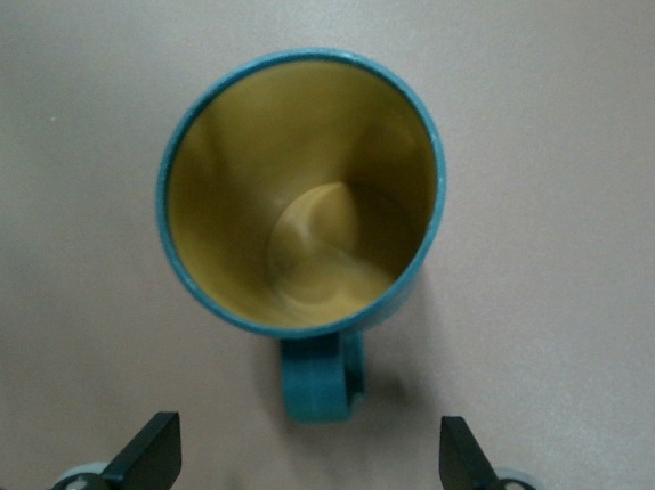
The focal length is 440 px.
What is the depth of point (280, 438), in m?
0.20
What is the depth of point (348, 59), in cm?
12.4
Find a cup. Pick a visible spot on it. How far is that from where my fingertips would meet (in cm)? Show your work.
Where the fingertips would meet: pixel (311, 439), depth ≈ 16.4 cm
Cup: pixel (301, 194), depth ≈ 21.5 cm
Ahead = object depth − fingertip depth = 21.5 − 16.4 = 5.1 cm
Right of the fingertips ≈ -0.8 cm
Down from the fingertips ≈ -10.0 cm
Straight-line distance = √(ahead² + right² + down²) = √(5.1² + (-0.8)² + (-10.0)²) = 11.3 cm
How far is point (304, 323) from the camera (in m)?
0.20
